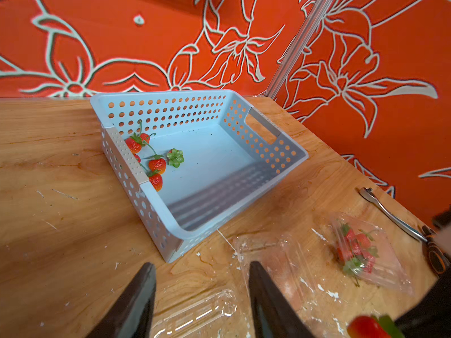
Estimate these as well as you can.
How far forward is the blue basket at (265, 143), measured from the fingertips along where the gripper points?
11.5 in.
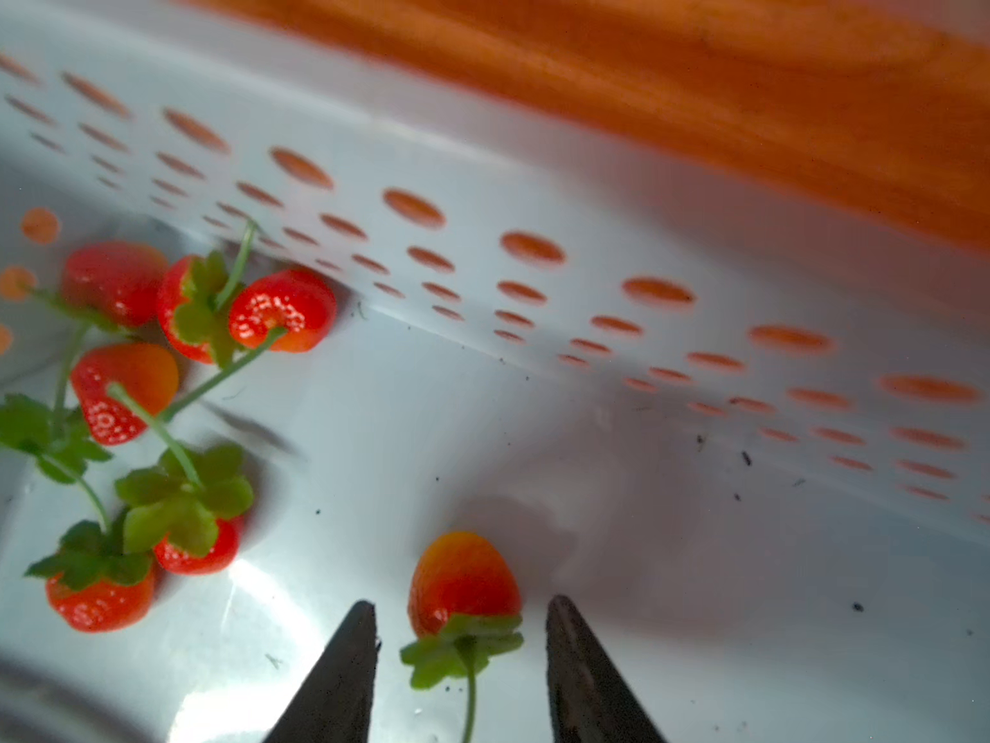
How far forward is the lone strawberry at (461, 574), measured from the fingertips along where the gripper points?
0.4 in.
